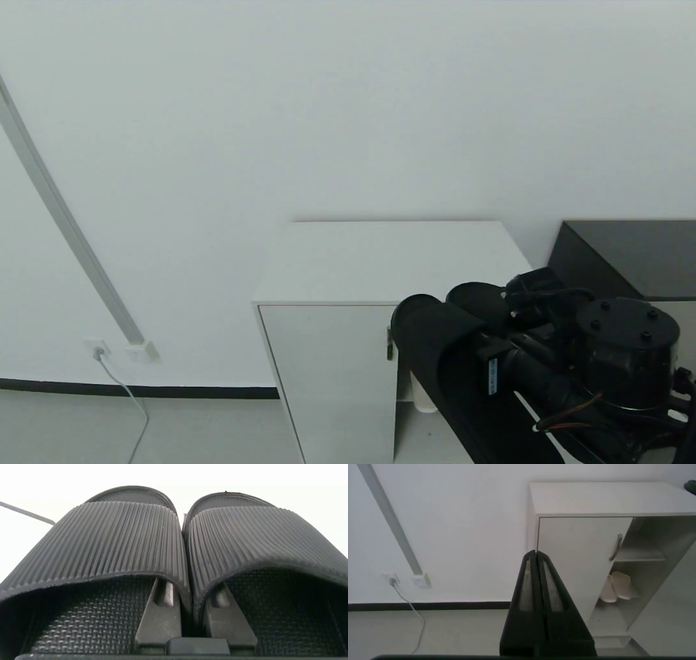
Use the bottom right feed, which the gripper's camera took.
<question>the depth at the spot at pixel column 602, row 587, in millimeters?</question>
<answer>approximately 704 millimeters</answer>
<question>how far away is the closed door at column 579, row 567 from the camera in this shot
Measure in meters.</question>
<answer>approximately 0.626 meters</answer>
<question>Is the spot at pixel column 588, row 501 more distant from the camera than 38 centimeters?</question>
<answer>yes</answer>
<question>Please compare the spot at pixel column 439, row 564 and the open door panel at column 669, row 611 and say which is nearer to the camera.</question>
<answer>the open door panel at column 669, row 611</answer>
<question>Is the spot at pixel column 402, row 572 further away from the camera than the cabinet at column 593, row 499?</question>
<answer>yes</answer>
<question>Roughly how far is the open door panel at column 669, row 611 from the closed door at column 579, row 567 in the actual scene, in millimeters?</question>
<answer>approximately 483 millimeters</answer>
